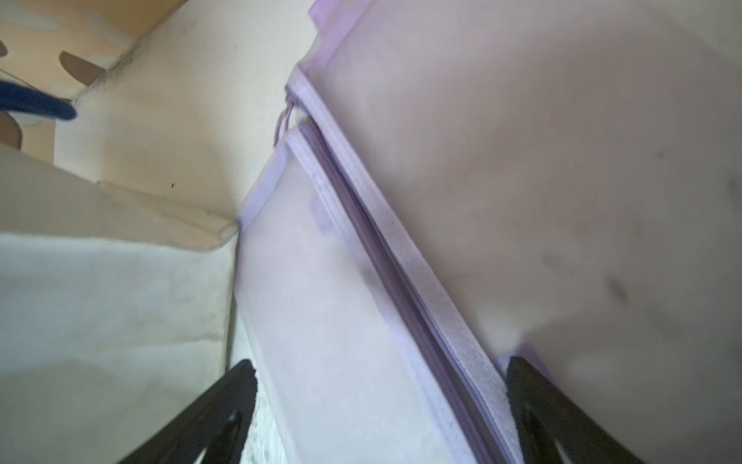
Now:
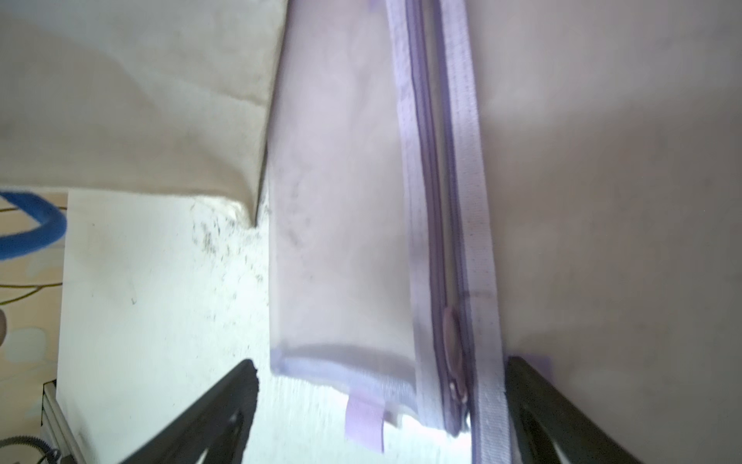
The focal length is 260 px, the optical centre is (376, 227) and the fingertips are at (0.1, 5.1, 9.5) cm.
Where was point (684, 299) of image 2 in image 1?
out of view
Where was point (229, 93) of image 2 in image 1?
[186, 339]
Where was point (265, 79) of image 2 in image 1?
[220, 316]
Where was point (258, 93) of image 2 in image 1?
[214, 330]
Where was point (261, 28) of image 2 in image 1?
[212, 274]
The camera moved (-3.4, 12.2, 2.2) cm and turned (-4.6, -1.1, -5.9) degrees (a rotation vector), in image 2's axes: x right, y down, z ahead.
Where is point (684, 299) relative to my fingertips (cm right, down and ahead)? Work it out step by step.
In image 1: out of view, so can't triangulate
Depth by eye ≈ 7.6 cm
Right of the camera = (x − centre x) × depth / focal length = (684 − 376) × 7.6 / 260 = 9.0 cm
Down from the camera = (y − centre y) × depth / focal length = (299 − 227) × 7.6 / 260 = 2.1 cm
From the fingertips = (right, down, depth) − fingertips = (9.0, 2.1, 7.6) − (0.1, 5.1, 9.5) = (8.9, -3.0, -1.9) cm
Is that point where the fingertips would close? no
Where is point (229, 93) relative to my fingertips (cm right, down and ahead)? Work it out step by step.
In image 1: (186, 339)
Lens distortion: small
With the camera's turn undone = (186, 339) rotated by (4.6, 1.1, 5.9) degrees = (190, 295)
Disparity in y = 295 − 93 = 202 px
Pixels from centre = 295 − 227 = 68 px
Depth = (focal length × move down − pixels from centre × move ahead) / disparity = (260 × 12.2 − 68 × 2.2) / 202 = (3172 − 149.6) / 202 = 3022.4 / 202 = 15.0 cm
Right of the camera ≈ -8.5 cm
Down from the camera ≈ -7.2 cm
From the fingertips = (right, down, depth) − fingertips = (-8.5, -7.2, 15.0) − (0.1, 5.1, 9.5) = (-8.6, -12.3, 5.5) cm
Is that point where the fingertips would close? no
